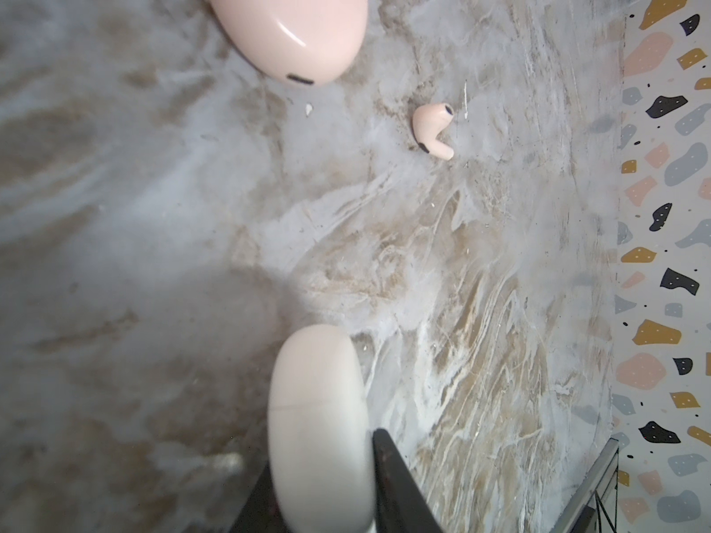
(1) Operator question: how far should I jog the arm left/right and up/down to center on the white stemmed plastic earbud seen at (433, 117)?
Solution: Adjust 4.3 cm to the right and 8.9 cm up.
(2) How far forward until the jaws are level with the white stemmed plastic earbud seen at (433, 117)?
Solution: 7.9 cm or so.
